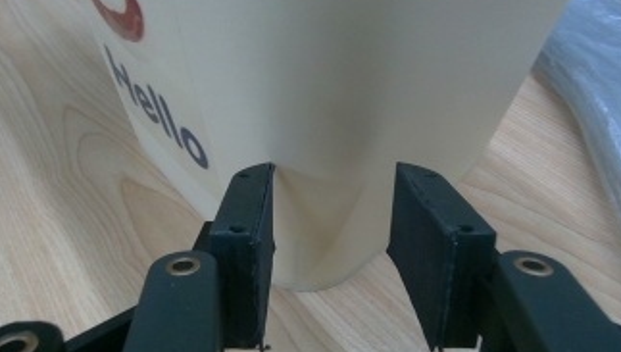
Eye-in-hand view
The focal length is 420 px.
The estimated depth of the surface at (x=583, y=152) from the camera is 0.22 m.
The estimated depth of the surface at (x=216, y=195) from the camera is 0.14 m.
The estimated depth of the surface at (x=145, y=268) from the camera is 0.16 m.
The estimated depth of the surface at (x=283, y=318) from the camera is 0.15 m.
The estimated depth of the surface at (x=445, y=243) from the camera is 0.08 m.
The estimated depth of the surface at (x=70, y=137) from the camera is 0.21 m.
